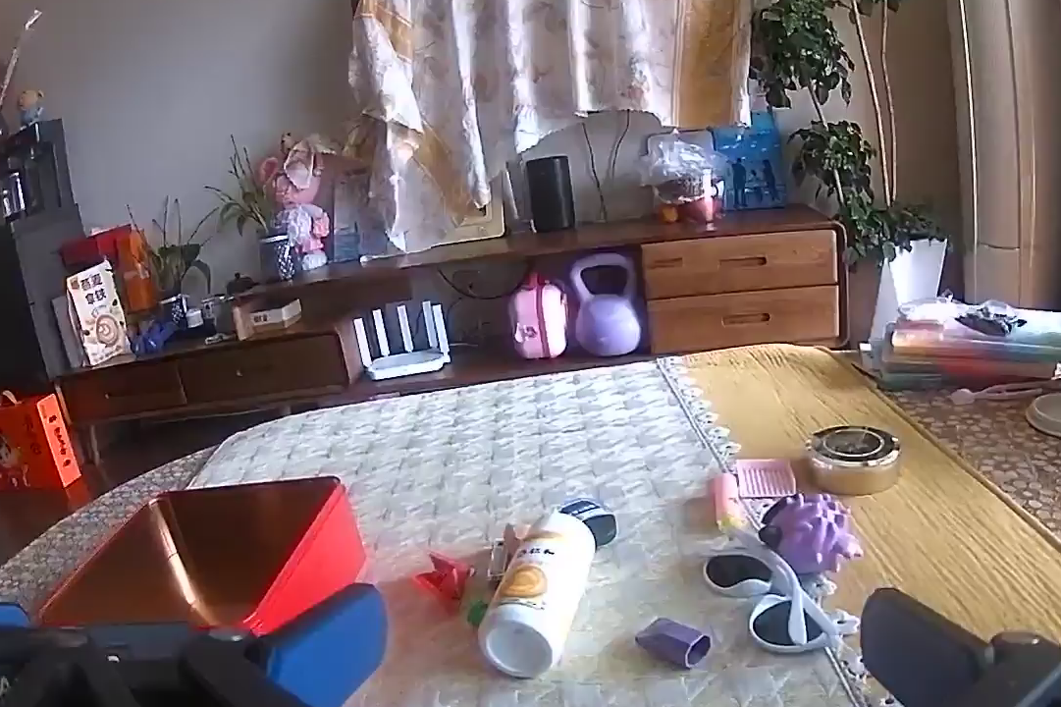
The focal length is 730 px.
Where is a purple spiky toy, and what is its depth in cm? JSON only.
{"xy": [809, 533], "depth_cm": 40.7}
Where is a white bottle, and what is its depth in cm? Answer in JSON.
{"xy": [525, 626], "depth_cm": 35.6}
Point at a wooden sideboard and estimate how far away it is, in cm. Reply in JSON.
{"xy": [749, 276], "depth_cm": 180.5}
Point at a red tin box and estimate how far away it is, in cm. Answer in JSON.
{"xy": [247, 556], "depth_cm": 50.7}
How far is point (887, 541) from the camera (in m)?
0.453
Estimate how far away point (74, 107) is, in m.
1.886
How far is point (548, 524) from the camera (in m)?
0.435
